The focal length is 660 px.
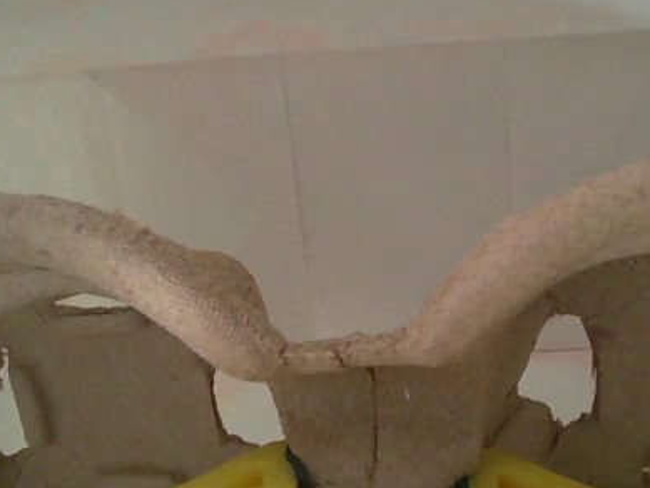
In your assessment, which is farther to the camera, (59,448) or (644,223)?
(59,448)

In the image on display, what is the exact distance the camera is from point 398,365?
74 millimetres

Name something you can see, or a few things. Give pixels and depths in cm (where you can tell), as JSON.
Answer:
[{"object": "moulded pulp carrier", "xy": [99, 268], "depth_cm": 7.4}, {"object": "paper bag", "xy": [400, 151]}]

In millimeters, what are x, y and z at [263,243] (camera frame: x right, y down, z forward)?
(-22, 0, 239)

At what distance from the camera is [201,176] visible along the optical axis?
235mm

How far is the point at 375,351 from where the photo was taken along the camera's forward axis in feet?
0.24

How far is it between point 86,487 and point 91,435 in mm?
12

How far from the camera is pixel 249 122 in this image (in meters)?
0.23

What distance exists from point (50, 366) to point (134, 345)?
1.5 cm

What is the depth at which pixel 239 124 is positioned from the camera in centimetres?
22.8

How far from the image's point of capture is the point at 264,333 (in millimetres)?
75

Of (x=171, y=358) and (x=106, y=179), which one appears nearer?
(x=171, y=358)

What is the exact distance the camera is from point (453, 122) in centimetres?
21.3

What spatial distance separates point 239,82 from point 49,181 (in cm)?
7.8

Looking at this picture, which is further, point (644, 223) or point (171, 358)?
point (171, 358)

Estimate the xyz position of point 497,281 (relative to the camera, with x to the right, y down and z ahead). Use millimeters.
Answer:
(18, 4, 67)

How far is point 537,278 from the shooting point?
0.218 ft

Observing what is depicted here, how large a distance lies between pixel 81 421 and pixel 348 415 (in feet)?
0.18
